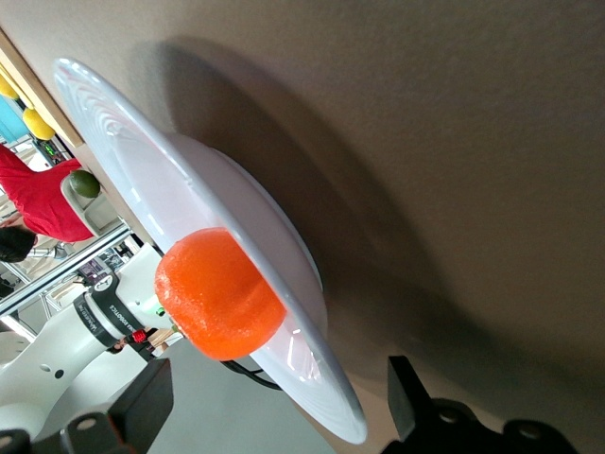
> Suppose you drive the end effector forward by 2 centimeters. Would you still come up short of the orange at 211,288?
Nope
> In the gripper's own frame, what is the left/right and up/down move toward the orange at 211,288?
Shift 0.032 meters to the left and 0.031 meters up.
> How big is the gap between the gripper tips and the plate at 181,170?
0.106 meters away.
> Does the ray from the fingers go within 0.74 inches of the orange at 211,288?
Nope
